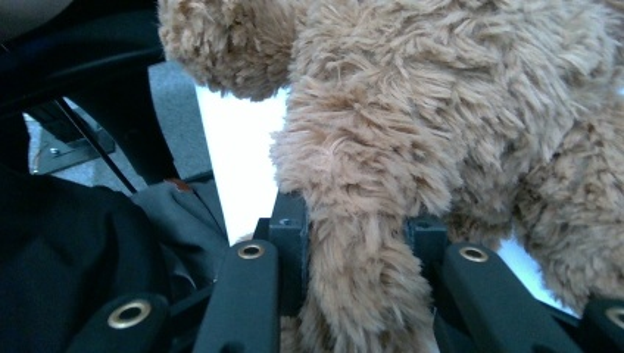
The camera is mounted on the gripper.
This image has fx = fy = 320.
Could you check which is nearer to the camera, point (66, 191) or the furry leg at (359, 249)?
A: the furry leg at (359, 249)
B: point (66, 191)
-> A: the furry leg at (359, 249)
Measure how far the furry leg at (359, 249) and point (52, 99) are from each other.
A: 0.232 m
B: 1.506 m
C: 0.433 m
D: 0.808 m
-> C: 0.433 m
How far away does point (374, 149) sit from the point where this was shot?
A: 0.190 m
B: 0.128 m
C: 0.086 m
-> C: 0.086 m
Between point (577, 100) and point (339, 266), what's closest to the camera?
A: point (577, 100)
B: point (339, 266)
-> B: point (339, 266)
